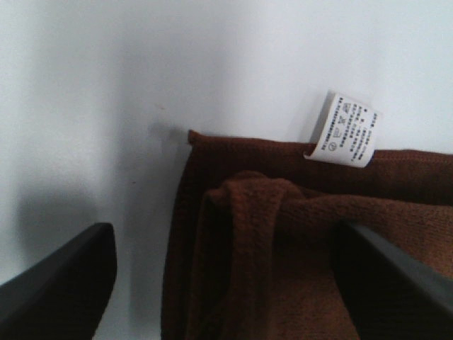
From the camera's view, which side of the gripper is the small white tag at pixel x=347, y=142 on, right or left?
=> right
Splitting the photo into two halves along a vertical line through the gripper, is the small white tag at pixel x=347, y=142 missing from the right or left part?
=> left
